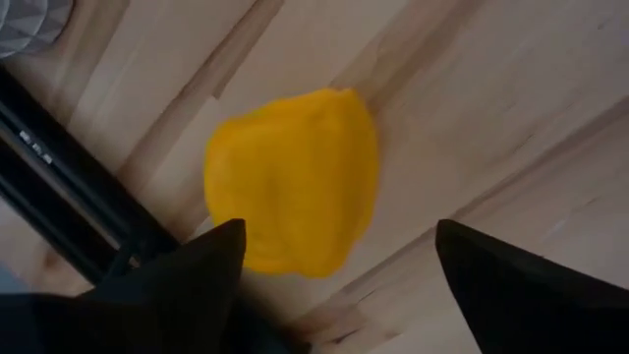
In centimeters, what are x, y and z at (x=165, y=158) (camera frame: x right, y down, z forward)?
(-9.5, -1.3, 19.8)

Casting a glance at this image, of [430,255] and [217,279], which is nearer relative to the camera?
[217,279]

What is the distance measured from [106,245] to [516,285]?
0.253 meters

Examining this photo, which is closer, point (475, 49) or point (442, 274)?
point (475, 49)

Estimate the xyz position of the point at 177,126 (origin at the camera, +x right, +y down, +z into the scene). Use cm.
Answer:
(-8.2, -3.2, 18.7)

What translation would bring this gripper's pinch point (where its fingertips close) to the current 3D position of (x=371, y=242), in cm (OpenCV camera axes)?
(2.1, 1.6, 7.2)

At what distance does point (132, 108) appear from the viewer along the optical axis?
19.1 centimetres

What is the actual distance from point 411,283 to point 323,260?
69mm

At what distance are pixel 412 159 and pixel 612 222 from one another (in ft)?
0.312

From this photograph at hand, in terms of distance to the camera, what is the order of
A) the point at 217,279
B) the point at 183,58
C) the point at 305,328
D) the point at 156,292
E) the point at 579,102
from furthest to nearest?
the point at 305,328 → the point at 183,58 → the point at 579,102 → the point at 217,279 → the point at 156,292

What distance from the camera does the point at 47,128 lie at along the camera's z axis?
20.4 cm

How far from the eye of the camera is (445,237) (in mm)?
100

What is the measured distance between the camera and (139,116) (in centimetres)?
19.2

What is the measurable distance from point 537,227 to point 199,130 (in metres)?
0.187

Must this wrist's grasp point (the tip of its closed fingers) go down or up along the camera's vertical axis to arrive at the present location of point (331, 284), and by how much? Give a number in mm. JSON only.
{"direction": "down", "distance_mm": 46}

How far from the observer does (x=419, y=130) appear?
15.3 centimetres

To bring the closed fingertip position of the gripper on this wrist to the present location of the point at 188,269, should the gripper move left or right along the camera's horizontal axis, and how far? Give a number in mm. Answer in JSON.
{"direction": "left", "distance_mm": 38}

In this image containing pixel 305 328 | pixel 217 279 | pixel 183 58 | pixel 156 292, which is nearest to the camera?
pixel 156 292

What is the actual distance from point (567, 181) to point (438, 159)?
57 mm

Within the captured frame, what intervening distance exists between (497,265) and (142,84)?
196 mm

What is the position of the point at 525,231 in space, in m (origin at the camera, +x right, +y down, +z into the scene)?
(0.104, 0.026, 0.157)

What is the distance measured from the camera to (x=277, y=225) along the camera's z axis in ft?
0.470

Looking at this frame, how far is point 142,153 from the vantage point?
20.1 cm

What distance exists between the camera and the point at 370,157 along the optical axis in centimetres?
15.6

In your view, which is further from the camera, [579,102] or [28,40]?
[28,40]

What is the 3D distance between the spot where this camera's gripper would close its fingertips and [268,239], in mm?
50

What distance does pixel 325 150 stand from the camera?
13.2 centimetres
